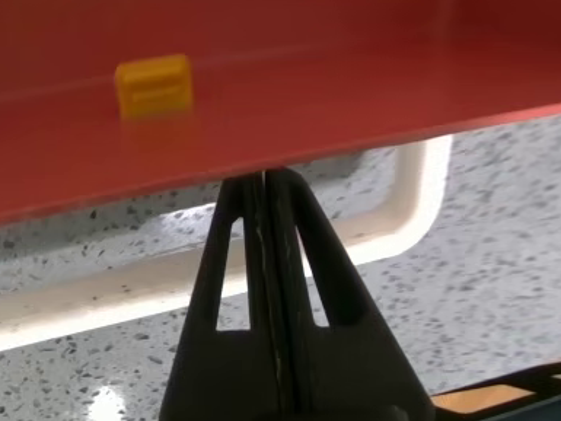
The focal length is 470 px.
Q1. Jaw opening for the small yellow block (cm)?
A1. That'd be about 1.5 cm.

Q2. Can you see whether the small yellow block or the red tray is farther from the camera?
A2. the red tray

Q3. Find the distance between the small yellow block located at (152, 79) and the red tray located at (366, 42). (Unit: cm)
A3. 7.4 cm

